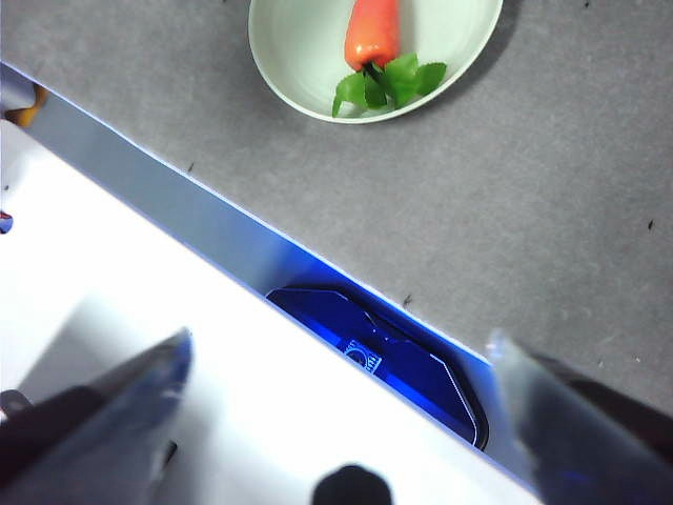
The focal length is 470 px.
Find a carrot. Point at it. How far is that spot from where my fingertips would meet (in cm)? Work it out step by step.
Where the fingertips would meet: at (344, 342), depth ≈ 13.4 cm
Carrot: at (372, 36), depth ≈ 34.3 cm
Forward = object depth - fingertip depth = 34.3 - 13.4 = 20.9 cm
Right of the fingertips ≈ 2.0 cm
Down from the fingertips ≈ -18.1 cm
Total distance = √(forward² + right² + down²) = √(20.9² + 2.0² + (-18.1)²) = 27.7 cm
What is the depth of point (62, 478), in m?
0.078
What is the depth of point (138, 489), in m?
0.103
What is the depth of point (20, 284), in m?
0.440
